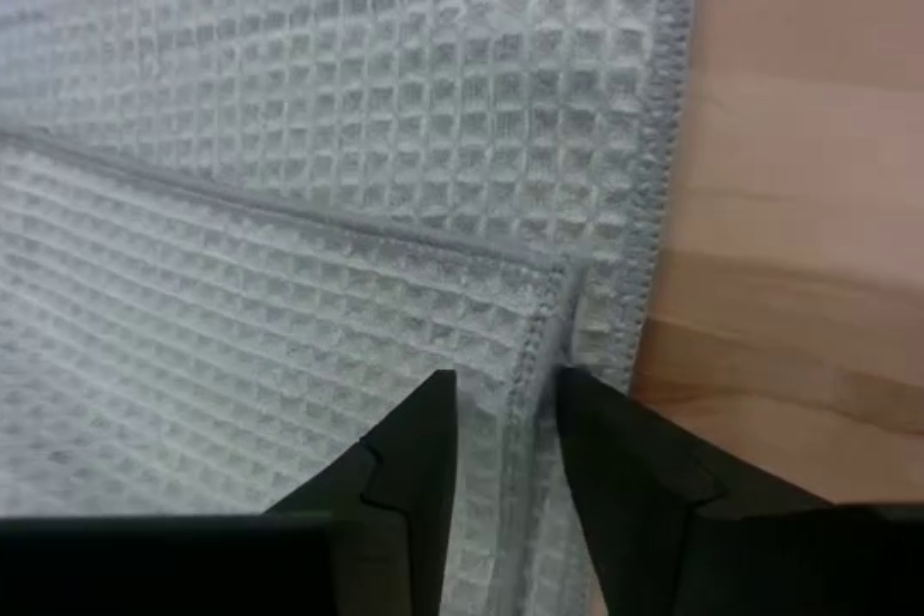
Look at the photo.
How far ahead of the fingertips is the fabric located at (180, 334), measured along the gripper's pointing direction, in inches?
1.5 inches
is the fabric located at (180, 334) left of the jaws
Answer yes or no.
yes
